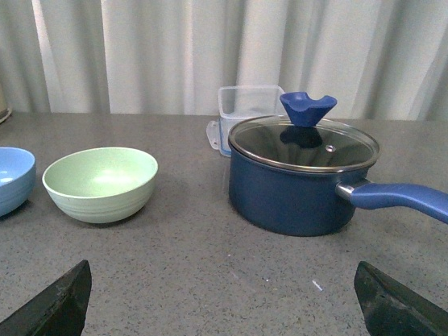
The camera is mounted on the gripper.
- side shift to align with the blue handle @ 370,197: 15.6cm right
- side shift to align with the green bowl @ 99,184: 13.3cm left
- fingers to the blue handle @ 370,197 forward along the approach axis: 17.8cm
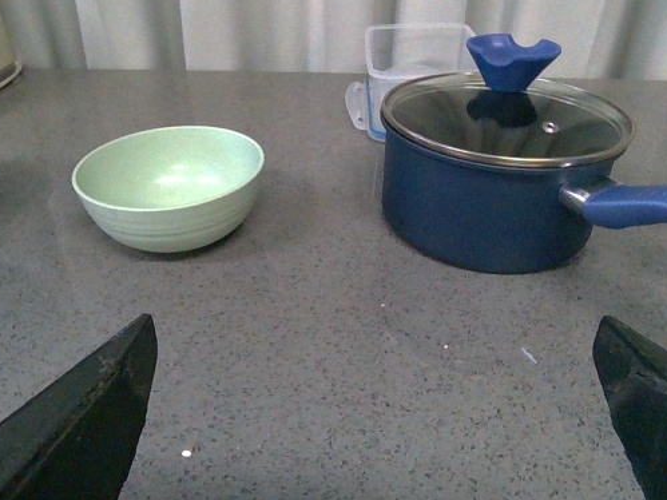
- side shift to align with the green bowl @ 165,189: 13.7cm left
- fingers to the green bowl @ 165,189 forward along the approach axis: 31.1cm
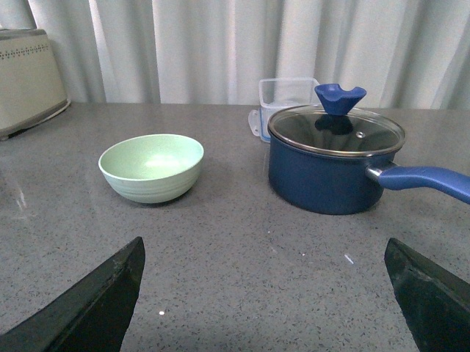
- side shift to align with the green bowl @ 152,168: 13.4cm left
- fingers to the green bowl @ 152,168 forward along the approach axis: 31.2cm
